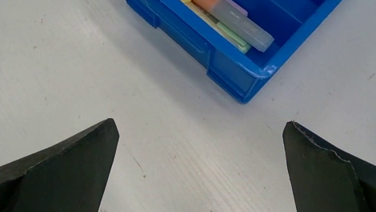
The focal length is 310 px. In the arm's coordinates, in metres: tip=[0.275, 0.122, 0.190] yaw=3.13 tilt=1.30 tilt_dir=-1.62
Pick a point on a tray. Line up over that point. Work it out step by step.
Tray: at (174, 26)
Going straight down, the gripper lands at: (182, 180)
Offset right in the picture ≈ -0.018 m
Offset up in the picture ≈ 0.133 m
Picture right, in the arm's axes = (cos(yaw), sin(yaw)) = (cos(3.13), sin(3.13)) = (-1.000, 0.012)
Picture up, in the arm's axes = (-sin(yaw), cos(yaw)) = (-0.012, -1.000)
Move = offset right × picture right + offset up × picture up = -0.018 × (-1.000, 0.012) + 0.133 × (-0.012, -1.000) = (0.016, -0.133) m
Goal = tip + move = (0.275, 0.122) + (0.016, -0.133) = (0.291, -0.011) m
Distance to move = √(0.016² + (-0.133)²) = 0.134 m
Lined up before the move (within 0.02 m)? 0.134 ≥ 0.02, so no
